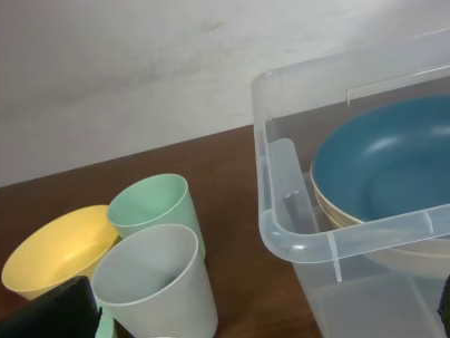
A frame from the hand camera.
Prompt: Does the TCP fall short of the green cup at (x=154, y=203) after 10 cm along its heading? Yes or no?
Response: yes

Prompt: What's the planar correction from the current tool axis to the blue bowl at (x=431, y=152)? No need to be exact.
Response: 16 cm to the right and 8 cm down

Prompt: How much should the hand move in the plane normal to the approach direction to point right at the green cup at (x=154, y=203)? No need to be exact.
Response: 12 cm to the left and 12 cm down

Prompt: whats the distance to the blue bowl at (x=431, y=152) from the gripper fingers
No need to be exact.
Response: 32 cm

